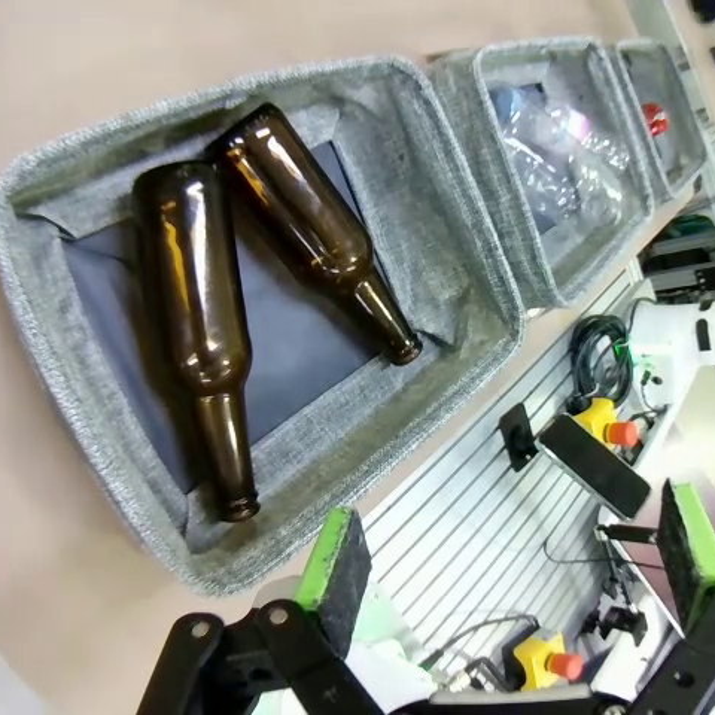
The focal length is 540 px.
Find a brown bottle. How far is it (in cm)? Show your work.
Pixel: (319, 237)
Edge pixels: (290, 266), (356, 218)
Span in the image = √((356 − 290)² + (266 − 218)²) = 82 px
Actual span ≈ 5.1 cm
Distance = focal length × actual span ÷ span in the image = 540 × 5.1 ÷ 82 = 33.6 cm
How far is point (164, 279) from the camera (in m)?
0.252
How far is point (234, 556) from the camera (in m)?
0.257
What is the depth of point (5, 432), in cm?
22.9
